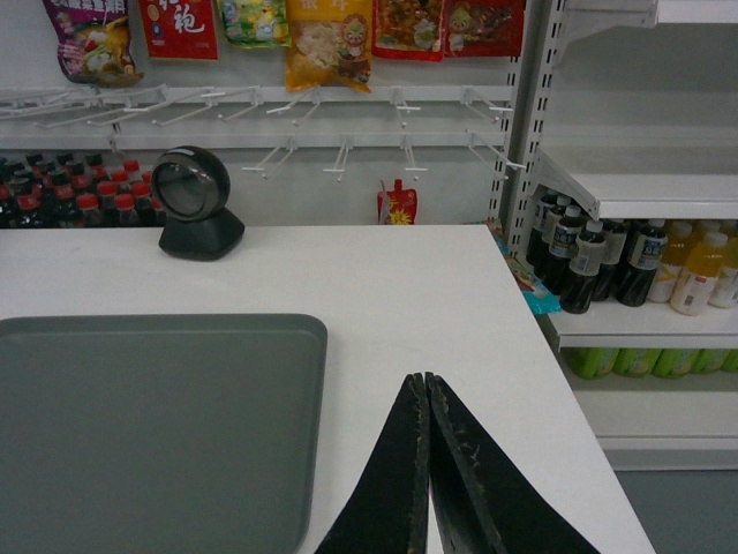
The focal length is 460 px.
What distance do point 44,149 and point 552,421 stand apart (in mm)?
1161

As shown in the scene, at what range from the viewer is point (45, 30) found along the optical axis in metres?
0.90

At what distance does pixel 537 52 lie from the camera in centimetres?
98.0

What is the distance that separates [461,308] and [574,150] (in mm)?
701

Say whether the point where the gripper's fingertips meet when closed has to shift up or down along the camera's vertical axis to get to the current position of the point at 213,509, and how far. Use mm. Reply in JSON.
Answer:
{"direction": "down", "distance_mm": 128}

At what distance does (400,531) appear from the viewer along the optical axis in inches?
2.41

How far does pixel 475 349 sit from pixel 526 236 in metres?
0.80

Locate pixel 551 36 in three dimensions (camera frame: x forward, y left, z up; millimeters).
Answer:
(954, -358, 516)

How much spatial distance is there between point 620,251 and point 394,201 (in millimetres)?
497

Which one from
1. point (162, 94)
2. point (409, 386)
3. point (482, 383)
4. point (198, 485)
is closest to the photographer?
point (409, 386)

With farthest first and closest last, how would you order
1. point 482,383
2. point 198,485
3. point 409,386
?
point 482,383, point 198,485, point 409,386

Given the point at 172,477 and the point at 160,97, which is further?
the point at 160,97

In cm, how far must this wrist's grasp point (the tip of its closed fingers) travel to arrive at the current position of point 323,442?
28.0

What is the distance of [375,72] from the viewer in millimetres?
963

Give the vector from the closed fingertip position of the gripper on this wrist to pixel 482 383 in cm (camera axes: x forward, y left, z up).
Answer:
(31.8, -8.5, -6.6)

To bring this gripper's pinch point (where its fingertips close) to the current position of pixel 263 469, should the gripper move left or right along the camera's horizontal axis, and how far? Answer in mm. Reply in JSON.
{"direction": "left", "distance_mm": 92}

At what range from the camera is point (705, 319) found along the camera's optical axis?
0.99 meters

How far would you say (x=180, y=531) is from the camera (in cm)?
30.0

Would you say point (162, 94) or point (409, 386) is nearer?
point (409, 386)

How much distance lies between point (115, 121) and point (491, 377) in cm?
97.8

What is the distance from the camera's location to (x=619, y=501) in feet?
1.08

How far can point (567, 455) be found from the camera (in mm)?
359

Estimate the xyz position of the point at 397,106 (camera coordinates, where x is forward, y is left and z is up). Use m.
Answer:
(0.997, -0.041, 0.386)

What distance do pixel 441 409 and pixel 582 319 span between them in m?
1.00

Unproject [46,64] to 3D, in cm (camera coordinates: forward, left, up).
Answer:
(93.3, 66.9, 44.8)

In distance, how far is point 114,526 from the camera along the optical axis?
0.30m

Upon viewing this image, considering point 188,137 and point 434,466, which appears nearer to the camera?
point 434,466
